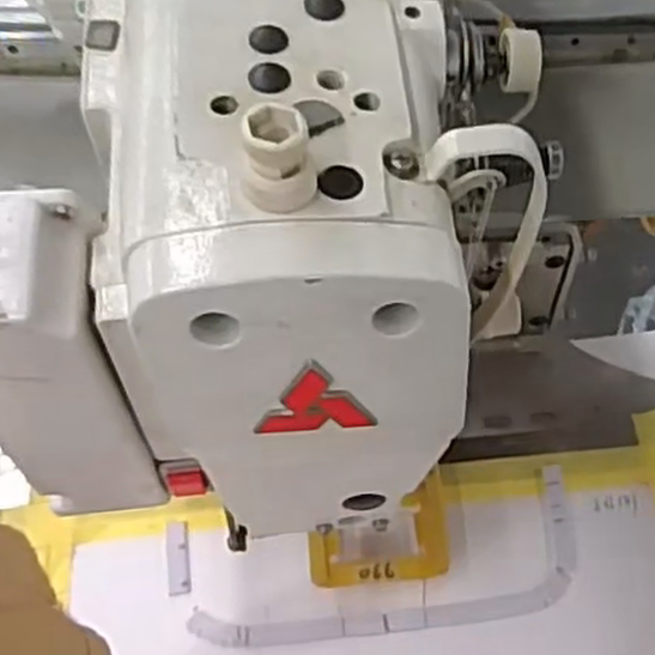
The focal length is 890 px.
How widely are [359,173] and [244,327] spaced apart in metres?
0.05

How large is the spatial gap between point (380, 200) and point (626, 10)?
0.45 metres

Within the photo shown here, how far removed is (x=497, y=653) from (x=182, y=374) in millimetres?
252

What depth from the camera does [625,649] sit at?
0.43 m

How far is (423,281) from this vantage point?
9.83 inches

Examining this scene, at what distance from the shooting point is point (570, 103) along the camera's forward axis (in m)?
0.64

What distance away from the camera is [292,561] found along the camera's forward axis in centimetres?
46.7

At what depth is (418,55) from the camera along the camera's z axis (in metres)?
0.30

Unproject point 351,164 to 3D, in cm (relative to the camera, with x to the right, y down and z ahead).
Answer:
(0.8, -4.5, 26.5)

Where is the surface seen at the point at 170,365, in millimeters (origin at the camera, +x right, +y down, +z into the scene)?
(-44, 12, 270)

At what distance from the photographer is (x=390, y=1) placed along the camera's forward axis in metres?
0.30

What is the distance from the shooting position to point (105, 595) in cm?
45.9

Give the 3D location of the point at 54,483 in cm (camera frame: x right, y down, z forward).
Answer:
(-9.4, 5.6, 32.8)

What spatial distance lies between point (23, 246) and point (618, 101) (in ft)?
1.77

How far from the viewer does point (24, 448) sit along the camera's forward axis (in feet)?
1.00

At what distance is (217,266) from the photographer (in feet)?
0.83
